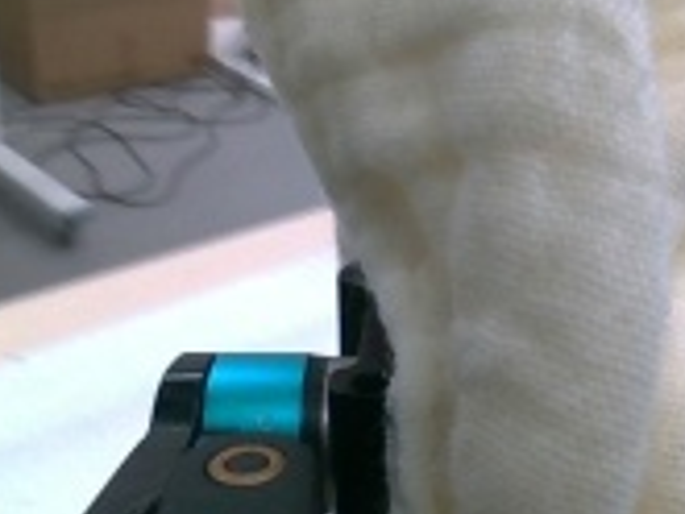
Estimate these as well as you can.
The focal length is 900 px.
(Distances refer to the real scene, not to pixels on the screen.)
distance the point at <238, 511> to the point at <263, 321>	41.2 centimeters
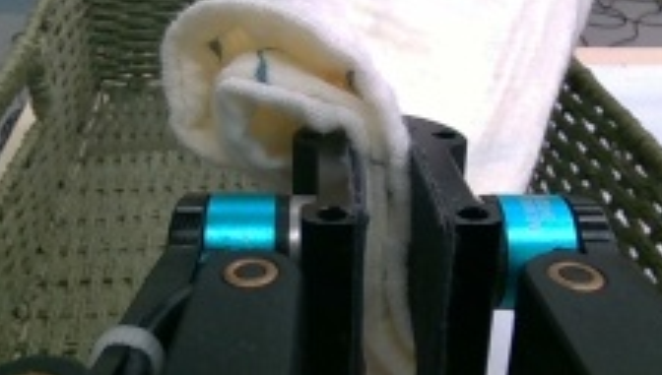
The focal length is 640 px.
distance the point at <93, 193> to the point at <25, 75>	11.1 centimeters
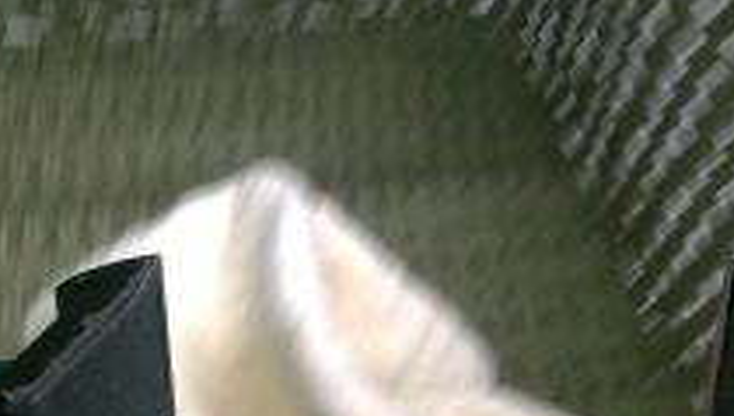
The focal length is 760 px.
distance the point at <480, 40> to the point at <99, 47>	14.5 centimeters
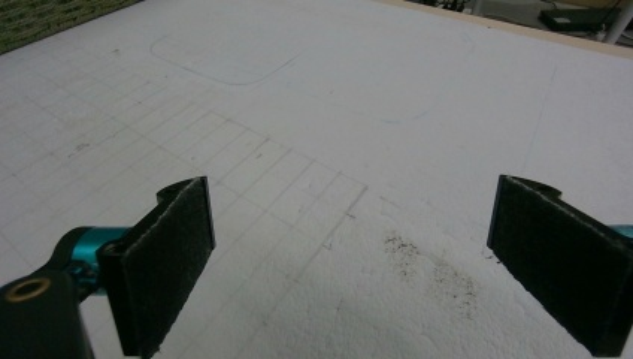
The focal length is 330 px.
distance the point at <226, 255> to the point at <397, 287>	8.8 centimeters
